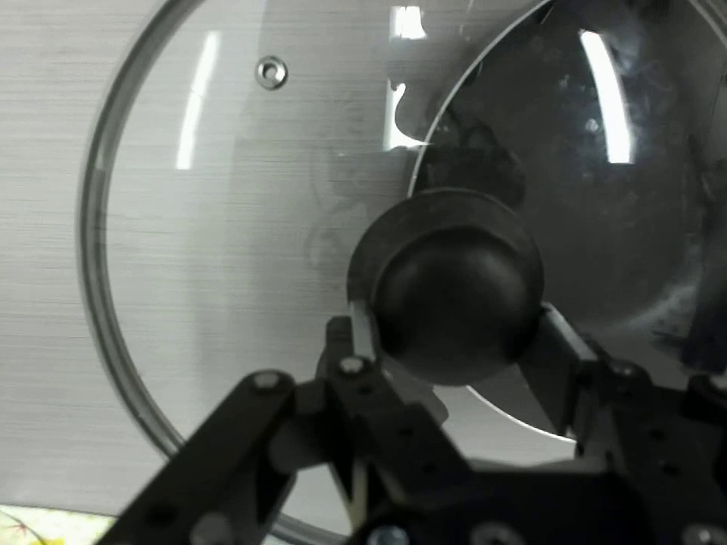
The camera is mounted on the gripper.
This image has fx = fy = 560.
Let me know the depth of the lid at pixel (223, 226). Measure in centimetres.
38.9 centimeters

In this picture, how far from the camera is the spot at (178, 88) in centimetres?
36.0 centimeters

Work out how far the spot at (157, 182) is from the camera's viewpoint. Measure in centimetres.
38.1 centimeters

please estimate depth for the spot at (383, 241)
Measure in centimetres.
15.9 centimeters

